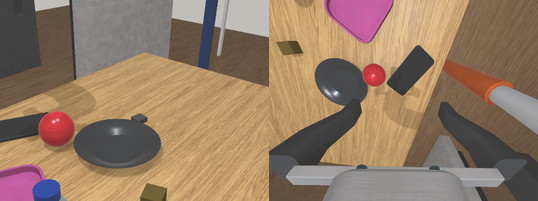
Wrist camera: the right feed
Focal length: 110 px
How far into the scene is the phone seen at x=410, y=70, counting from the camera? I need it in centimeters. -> About 33.5 centimeters.
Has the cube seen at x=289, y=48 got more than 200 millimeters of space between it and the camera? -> Yes.
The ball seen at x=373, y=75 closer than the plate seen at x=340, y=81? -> Yes.
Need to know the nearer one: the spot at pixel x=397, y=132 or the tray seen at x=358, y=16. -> The tray seen at x=358, y=16.
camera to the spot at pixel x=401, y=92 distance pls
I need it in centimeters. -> About 37.0 centimeters.
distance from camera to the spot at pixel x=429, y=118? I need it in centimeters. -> About 160.4 centimeters.
